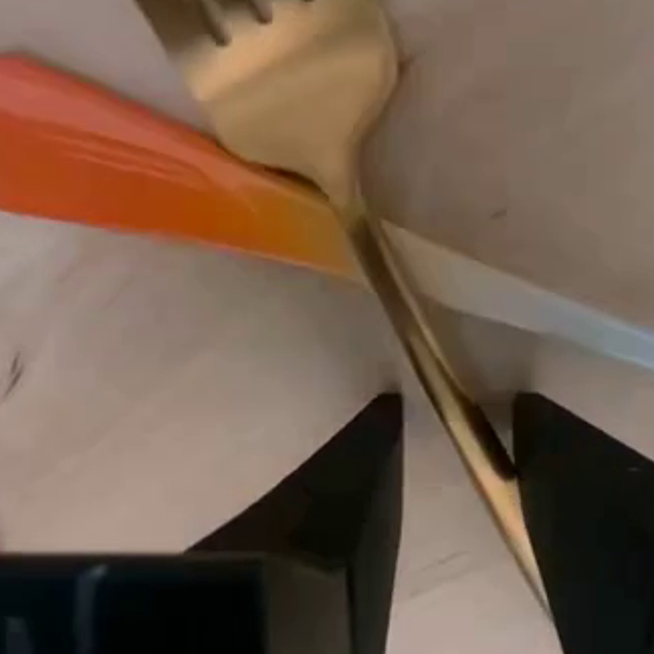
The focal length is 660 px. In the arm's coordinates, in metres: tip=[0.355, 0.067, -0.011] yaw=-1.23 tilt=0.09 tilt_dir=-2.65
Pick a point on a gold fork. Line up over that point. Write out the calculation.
Gold fork: at (263, 11)
Where the gripper would land: (471, 415)
Gap right in the image ≈ -0.027 m
Gap up in the image ≈ 0.062 m
Image right, in the arm's axes = (cos(yaw), sin(yaw)) = (cos(-1.23), sin(-1.23)) = (0.334, -0.942)
Image up, in the arm's axes = (-sin(yaw), cos(yaw)) = (0.942, 0.334)
Move = gap right × image right + gap up × image up = -0.027 × (0.334, -0.942) + 0.062 × (0.942, 0.334) = (0.049, 0.046) m
Target = tip + move = (0.355, 0.067) + (0.049, 0.046) = (0.404, 0.113) m
Distance to move = √(0.049² + 0.046²) = 0.067 m
Lined up to begin with (within 0.02 m)? 0.067 ≥ 0.02, so no
